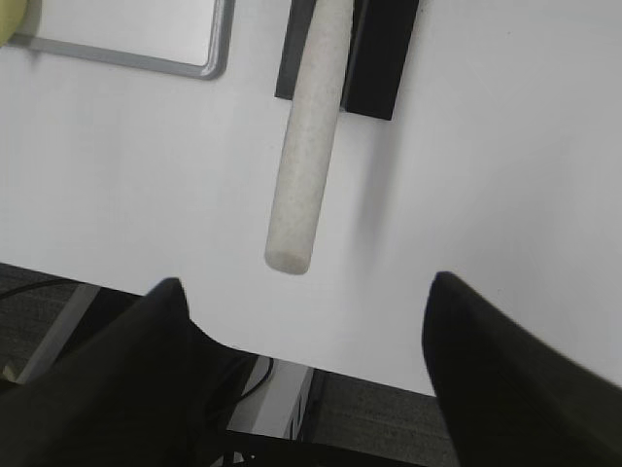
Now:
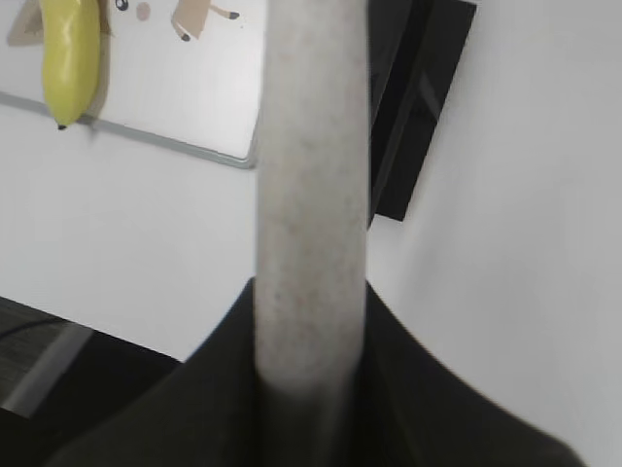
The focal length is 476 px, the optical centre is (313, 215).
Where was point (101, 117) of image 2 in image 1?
[39, 35]
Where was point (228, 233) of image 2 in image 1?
[198, 154]
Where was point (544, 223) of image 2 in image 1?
[548, 103]
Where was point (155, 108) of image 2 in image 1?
[97, 18]
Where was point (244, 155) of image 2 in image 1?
[203, 62]
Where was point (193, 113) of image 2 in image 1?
[141, 19]
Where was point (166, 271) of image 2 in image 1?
[136, 205]
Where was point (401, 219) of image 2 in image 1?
[389, 119]
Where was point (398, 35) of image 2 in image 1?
out of view
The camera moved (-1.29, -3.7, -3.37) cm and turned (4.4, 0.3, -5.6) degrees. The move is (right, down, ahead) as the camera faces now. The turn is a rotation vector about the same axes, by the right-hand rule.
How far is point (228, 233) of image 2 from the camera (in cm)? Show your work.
Same point in image 1: (198, 154)
Lens distortion: small
Without the rotation = (198, 154) rotated by (-4.4, -0.3, 5.6) degrees = (201, 180)
Shift in y = 180 − 233 = -53 px
Pixels from centre = 180 − 215 = -35 px
Depth = (focal length × move down − pixels from centre × move ahead) ÷ shift = (476 × (-3.7) − (-35) × (-3.37)) ÷ (-53) = (-1761.2 − 117.95) ÷ (-53) = -1879.15 ÷ (-53) = 35.5 cm
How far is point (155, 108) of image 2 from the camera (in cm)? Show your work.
Same point in image 1: (97, 18)
Lens distortion: small
Without the rotation = (97, 18) rotated by (-4.4, -0.3, 5.6) degrees = (118, 40)
Shift in y = 40 − 108 = -68 px
Pixels from centre = 40 − 215 = -175 px
Depth = (focal length × move down − pixels from centre × move ahead) ÷ shift = (476 × (-3.7) − (-175) × (-3.37)) ÷ (-68) = (-1761.2 − 589.75) ÷ (-68) = -2350.95 ÷ (-68) = 34.6 cm
